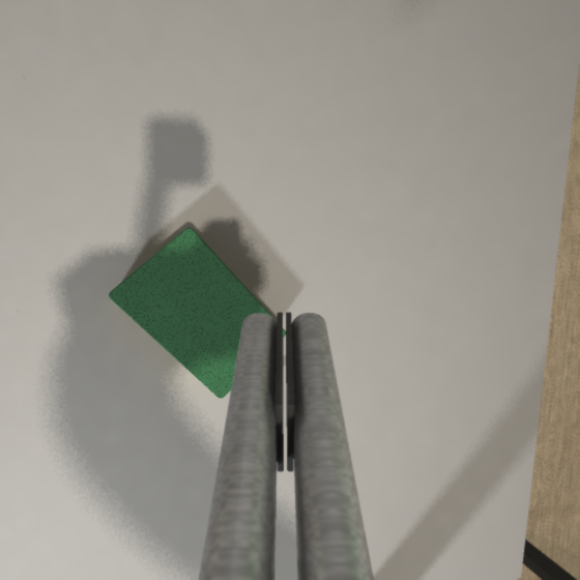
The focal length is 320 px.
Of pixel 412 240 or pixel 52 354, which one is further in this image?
pixel 412 240

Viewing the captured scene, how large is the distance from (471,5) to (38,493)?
59.7cm

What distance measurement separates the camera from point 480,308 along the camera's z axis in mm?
374

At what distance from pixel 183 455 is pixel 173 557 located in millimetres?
90

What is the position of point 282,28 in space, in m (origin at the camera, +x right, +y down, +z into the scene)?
(-0.007, -0.222, 0.272)

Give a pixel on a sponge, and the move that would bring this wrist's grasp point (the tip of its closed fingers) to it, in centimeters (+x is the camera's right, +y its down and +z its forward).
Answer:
[191,308], offset (-7.1, -0.2, 14.1)

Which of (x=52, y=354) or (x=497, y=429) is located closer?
(x=52, y=354)

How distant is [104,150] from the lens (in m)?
0.234

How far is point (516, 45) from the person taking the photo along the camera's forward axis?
36.3cm

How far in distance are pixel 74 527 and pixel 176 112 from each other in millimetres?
331

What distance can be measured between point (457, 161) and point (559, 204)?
177mm

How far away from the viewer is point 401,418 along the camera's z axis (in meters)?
0.346

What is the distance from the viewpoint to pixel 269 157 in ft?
0.907

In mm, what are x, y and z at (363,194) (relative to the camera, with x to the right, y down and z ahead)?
(71, -93, 310)

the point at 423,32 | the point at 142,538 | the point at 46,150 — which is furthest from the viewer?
the point at 423,32

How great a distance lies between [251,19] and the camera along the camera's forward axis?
10.34 inches

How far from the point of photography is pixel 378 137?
12.25 inches

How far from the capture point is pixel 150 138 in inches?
9.61
